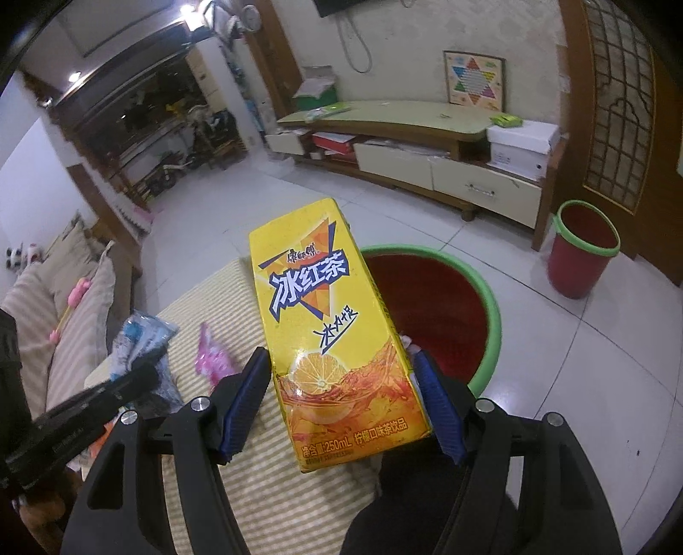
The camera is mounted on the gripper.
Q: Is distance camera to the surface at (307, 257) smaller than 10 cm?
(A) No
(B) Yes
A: A
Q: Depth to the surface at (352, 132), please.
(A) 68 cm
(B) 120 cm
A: B
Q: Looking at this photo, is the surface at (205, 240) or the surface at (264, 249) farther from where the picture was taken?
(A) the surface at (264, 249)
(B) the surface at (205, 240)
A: B
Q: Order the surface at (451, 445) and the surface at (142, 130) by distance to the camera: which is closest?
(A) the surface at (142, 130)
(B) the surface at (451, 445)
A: B
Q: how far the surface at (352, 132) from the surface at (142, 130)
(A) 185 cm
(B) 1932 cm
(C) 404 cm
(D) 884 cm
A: C
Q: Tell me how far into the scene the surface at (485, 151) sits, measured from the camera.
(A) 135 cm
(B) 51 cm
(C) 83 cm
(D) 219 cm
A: C
